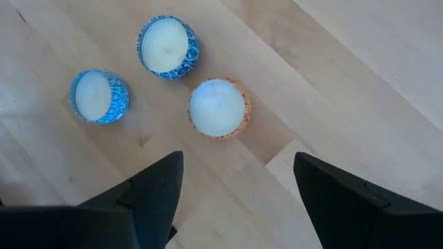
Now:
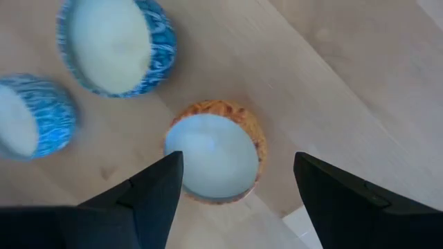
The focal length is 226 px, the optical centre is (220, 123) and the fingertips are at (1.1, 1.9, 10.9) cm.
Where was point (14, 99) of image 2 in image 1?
[100, 81]
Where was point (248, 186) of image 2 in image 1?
[238, 126]
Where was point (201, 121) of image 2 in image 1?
[213, 85]
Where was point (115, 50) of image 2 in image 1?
[166, 50]
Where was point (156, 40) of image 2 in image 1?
[190, 42]
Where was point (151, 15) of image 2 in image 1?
[189, 31]
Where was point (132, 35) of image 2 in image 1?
[177, 42]
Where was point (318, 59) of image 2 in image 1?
[280, 58]
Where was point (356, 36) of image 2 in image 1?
[298, 44]
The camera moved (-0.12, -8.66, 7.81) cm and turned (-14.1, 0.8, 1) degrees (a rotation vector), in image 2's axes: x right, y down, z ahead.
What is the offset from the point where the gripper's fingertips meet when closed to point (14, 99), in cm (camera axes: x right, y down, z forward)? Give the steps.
In image 1: (100, 81)
Lens distortion: small
With the camera's turn undone = (100, 81) rotated by (14.1, -0.8, -1) degrees = (85, 21)
Parallax in y = 21 - 99 = -78 px
Pixels from centre = 21 - 123 = -102 px
Depth = (focal length × move down - pixels from centre × move ahead) / parallax = (226 × (-8.66) - (-102) × 7.81) / (-78) = (-1957.16 - (-796.62)) / (-78) = -1160.54 / (-78) = 14.9 cm
Right of the camera ≈ -13.8 cm
Down from the camera ≈ -1.6 cm
Offset = (right, down, depth) - fingertips = (-13.8, -1.6, 14.9) - (1.1, 1.9, 10.9) = (-14.9, -3.5, 4.0) cm
Is that point where the fingertips would close? no
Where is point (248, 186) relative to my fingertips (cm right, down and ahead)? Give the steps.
In image 1: (238, 126)
Lens distortion: small
With the camera's turn undone = (238, 126) rotated by (14.1, -0.8, -1) degrees = (235, 69)
Parallax in y = 69 - 186 = -117 px
Pixels from centre = 69 - 123 = -54 px
Depth = (focal length × move down - pixels from centre × move ahead) / parallax = (226 × (-8.66) - (-54) × 7.81) / (-117) = (-1957.16 - (-421.74)) / (-117) = -1535.42 / (-117) = 13.1 cm
Right of the camera = (x - centre x) × depth / focal length = (248 - 220) × 13.1 / 226 = 1.6 cm
Down from the camera = (y - centre y) × depth / focal length = (186 - 123) × 13.1 / 226 = 3.7 cm
Offset = (right, down, depth) - fingertips = (1.6, 3.7, 13.1) - (1.1, 1.9, 10.9) = (0.5, 1.8, 2.2) cm
Is that point where the fingertips would close? no
